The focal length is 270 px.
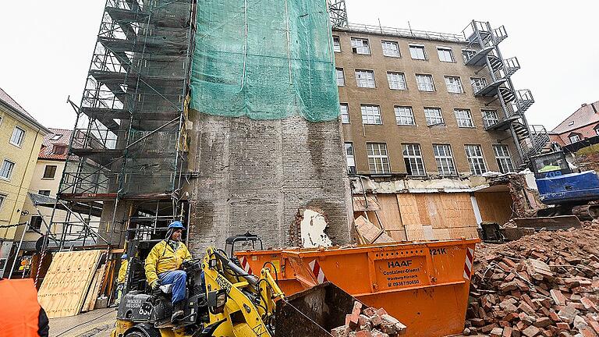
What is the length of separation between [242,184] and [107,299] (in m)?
6.48

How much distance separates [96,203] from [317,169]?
11.5 m

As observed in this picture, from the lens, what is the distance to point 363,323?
10.7ft

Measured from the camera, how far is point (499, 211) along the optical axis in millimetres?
17703

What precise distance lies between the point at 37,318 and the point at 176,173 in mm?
11231

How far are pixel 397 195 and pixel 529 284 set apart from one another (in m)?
11.7

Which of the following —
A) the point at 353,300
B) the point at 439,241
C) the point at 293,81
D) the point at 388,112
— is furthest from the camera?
the point at 388,112

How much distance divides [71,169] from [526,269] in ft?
54.1

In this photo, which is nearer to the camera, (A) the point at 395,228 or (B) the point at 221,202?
(B) the point at 221,202

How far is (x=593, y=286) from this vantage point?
185 inches

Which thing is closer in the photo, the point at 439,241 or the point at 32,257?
the point at 439,241

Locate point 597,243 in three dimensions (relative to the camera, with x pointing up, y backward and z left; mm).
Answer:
(-1876, -6613, -7416)

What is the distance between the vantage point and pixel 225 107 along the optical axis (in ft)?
45.5

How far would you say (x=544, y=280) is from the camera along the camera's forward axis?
523cm

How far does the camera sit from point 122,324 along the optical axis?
4.07 metres

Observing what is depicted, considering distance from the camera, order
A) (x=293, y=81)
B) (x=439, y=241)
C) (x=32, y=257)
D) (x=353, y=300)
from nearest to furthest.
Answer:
(x=353, y=300)
(x=439, y=241)
(x=32, y=257)
(x=293, y=81)

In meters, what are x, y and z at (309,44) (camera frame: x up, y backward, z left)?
(7.66, -16.33, -0.60)

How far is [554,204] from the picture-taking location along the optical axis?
496 inches

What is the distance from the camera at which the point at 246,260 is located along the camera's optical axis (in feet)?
19.1

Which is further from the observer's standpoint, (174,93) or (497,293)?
(174,93)

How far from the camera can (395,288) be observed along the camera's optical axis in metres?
4.89

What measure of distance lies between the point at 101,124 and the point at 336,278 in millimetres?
14188

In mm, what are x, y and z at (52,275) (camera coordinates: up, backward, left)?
(-3754, -9289, 8642)
